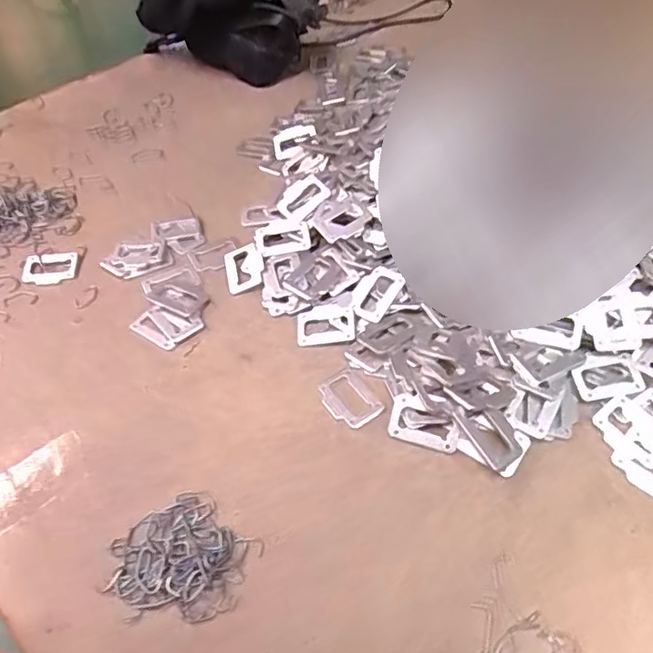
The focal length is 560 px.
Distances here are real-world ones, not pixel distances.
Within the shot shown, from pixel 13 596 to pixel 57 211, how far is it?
405 millimetres

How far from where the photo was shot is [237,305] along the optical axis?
517 mm

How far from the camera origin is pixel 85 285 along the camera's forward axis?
53.4 centimetres

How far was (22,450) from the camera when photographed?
419 millimetres

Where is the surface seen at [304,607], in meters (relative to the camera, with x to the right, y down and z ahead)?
(-0.014, 0.175, 0.347)

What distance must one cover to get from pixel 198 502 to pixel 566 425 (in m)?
0.276

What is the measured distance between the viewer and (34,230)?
59.1 cm

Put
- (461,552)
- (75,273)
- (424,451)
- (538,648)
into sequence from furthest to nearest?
(75,273) → (424,451) → (461,552) → (538,648)

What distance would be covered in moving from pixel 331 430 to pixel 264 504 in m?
0.075

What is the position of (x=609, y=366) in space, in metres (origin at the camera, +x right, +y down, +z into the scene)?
(0.224, 0.031, 0.441)

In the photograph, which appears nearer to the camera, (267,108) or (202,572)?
(202,572)

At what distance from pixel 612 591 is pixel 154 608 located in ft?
0.934

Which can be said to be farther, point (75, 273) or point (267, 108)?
point (267, 108)

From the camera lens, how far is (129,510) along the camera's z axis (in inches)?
15.39

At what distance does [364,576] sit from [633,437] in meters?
0.221

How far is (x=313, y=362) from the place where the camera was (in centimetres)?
46.9

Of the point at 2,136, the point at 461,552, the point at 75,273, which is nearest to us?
the point at 461,552

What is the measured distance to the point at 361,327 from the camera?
1.583 ft

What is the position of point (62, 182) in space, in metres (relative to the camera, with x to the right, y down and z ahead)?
(-0.305, -0.166, 0.642)

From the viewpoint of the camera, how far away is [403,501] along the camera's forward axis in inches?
15.38

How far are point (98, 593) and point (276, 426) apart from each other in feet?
0.530

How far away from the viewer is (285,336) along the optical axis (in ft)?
1.599

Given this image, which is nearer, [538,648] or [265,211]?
[538,648]
